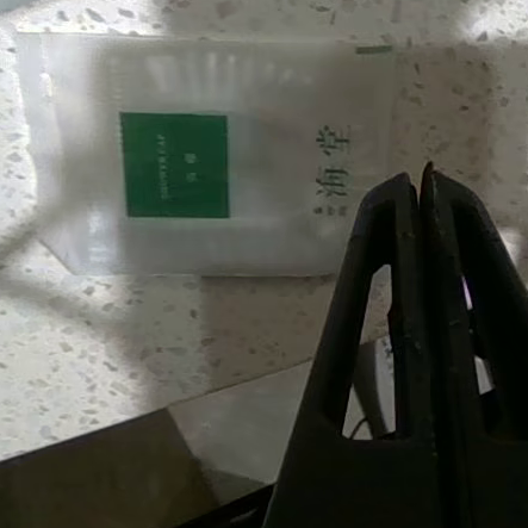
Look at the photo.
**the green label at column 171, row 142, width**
Approx. 28 millimetres.

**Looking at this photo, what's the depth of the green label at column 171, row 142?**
Approx. 208 millimetres.

